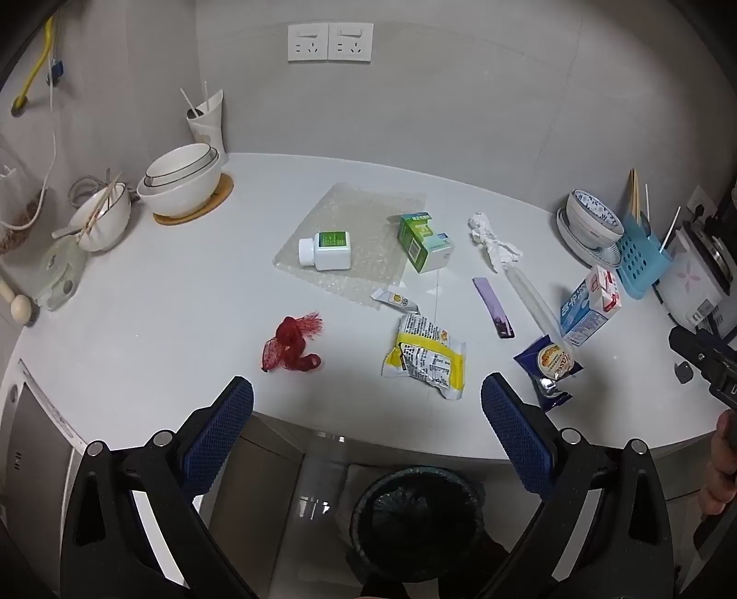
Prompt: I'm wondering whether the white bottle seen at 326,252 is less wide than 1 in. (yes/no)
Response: No.

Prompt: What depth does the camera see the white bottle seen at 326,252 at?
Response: It's roughly 35.2 cm from the lens.

